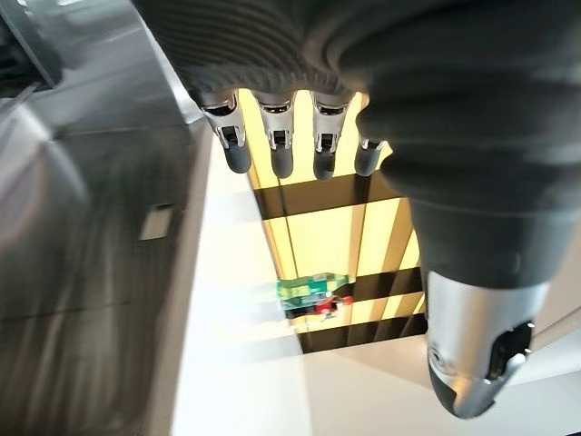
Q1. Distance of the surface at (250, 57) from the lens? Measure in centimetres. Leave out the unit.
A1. 7.5

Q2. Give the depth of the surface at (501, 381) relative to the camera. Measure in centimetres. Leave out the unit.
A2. 8.3

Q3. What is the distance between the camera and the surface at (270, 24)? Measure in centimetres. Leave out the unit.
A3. 6.3

